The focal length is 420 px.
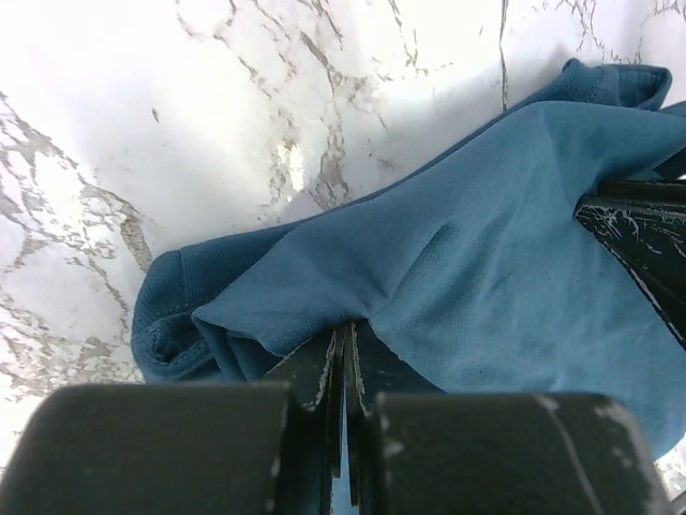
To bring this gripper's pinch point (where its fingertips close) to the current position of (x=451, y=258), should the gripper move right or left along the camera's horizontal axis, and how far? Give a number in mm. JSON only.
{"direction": "right", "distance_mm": 38}

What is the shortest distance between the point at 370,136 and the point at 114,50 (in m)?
0.07

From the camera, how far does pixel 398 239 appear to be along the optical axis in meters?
0.13

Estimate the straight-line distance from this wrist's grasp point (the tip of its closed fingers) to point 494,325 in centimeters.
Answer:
7.0

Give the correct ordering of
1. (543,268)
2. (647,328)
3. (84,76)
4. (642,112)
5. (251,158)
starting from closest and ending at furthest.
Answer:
1. (84,76)
2. (251,158)
3. (642,112)
4. (543,268)
5. (647,328)

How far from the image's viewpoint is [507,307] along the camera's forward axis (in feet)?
0.59

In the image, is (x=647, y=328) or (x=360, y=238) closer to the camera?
(x=360, y=238)

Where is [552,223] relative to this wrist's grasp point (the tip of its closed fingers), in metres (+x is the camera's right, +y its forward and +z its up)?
(0.087, 0.027, 0.034)

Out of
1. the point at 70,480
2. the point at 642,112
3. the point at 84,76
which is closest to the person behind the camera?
the point at 70,480

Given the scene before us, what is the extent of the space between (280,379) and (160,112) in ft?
0.26

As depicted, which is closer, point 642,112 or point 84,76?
point 84,76

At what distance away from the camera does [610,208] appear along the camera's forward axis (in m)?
0.17

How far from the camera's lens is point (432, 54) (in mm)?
137

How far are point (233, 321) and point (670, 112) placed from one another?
188mm

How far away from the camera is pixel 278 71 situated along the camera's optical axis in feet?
0.39

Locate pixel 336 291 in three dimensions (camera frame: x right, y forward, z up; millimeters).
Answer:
(-4, 123, -9)

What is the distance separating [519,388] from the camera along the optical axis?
199 mm

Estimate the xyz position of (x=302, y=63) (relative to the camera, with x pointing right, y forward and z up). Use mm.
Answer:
(-13, 121, 57)

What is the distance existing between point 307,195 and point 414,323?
0.206 feet

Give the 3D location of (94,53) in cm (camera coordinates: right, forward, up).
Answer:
(-6.2, 10.0, 5.0)

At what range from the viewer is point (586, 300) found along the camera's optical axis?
20.3cm

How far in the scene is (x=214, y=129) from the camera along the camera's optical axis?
4.64 inches

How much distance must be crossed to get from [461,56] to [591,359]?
170 mm

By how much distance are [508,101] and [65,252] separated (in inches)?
6.09

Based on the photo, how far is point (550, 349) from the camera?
20.2 cm

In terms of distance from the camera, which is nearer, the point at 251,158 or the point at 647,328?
the point at 251,158

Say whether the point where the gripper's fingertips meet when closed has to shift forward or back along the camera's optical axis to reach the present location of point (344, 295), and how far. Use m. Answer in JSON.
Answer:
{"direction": "back", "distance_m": 0.025}
